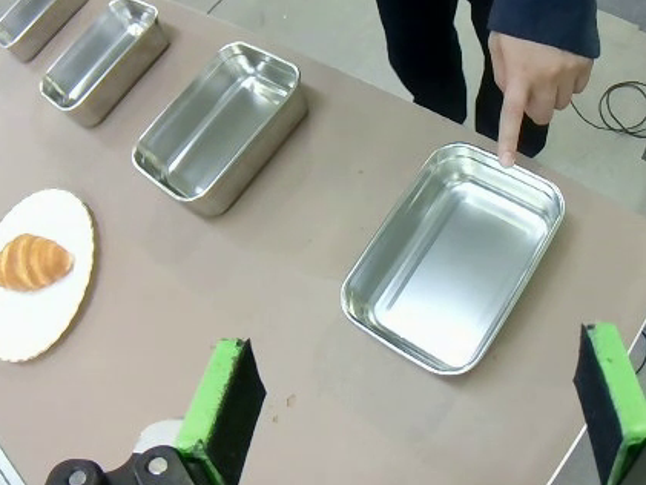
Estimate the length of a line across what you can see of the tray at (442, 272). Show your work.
Real size ≈ 18.2 cm
Opposite edges: (396, 349), (504, 168)
Size in the image = √((504 - 396)² + (349 - 168)²) = 211 px
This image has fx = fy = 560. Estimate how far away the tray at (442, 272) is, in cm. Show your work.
Depth = focal length × real size / size in the image = 560 × 18.2 / 211 = 48.3 cm
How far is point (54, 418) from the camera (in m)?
0.494
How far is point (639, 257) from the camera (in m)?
0.468
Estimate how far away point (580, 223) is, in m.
0.491
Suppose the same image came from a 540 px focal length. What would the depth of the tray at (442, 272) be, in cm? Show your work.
Depth = focal length × real size / size in the image = 540 × 18.2 / 211 = 46.6 cm
